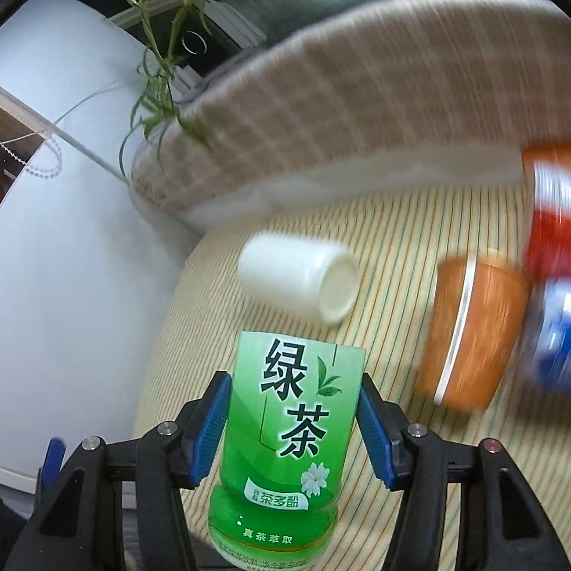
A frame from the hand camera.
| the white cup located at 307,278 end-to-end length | 11 centimeters |
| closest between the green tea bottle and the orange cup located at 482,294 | the green tea bottle |
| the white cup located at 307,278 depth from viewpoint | 20 centimeters |
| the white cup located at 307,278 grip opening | 6 centimeters |
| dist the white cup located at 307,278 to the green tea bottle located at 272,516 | 16 centimeters |
